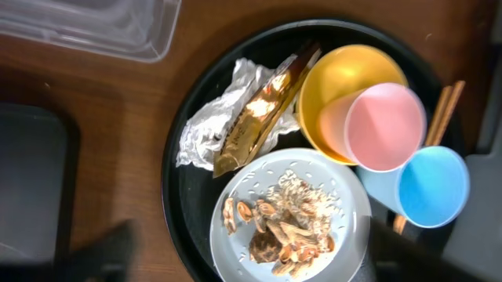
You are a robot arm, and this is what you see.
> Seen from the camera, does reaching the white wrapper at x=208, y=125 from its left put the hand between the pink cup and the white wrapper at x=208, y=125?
No
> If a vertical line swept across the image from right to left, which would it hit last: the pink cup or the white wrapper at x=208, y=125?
The white wrapper
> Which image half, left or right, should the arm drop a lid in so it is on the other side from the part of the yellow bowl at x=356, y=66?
Left
